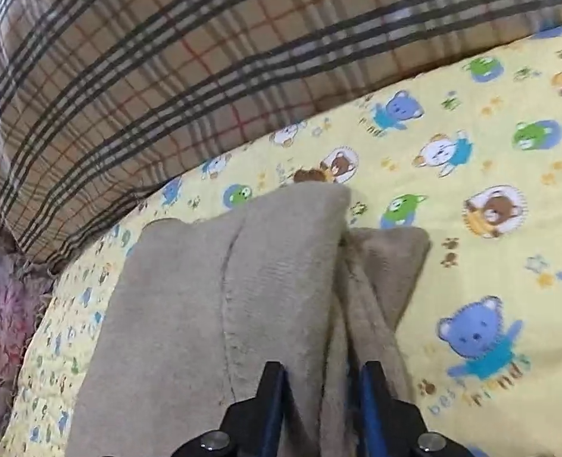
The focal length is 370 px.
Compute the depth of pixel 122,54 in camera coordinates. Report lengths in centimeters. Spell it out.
twenty-nine centimetres
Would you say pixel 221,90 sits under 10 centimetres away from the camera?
nope
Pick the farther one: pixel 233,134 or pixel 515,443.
pixel 233,134
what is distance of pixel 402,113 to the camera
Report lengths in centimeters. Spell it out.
twenty-three centimetres
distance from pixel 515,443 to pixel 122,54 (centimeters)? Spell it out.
thirty-eight centimetres
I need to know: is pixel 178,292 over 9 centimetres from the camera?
yep
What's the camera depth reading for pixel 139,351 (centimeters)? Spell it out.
twenty centimetres
